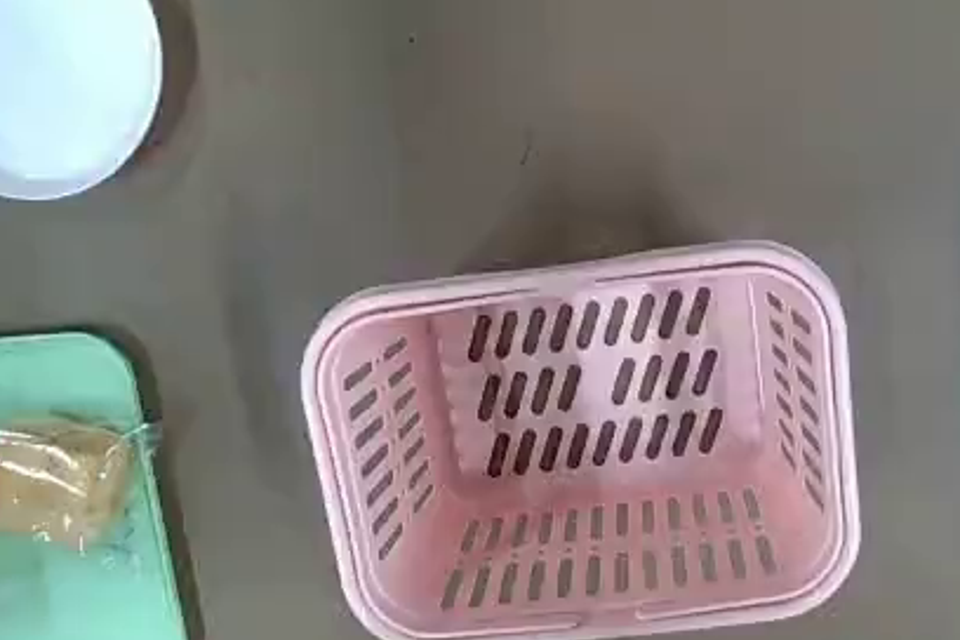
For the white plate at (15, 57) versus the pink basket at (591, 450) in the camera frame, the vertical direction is up.
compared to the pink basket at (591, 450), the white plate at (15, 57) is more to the left in this shot.
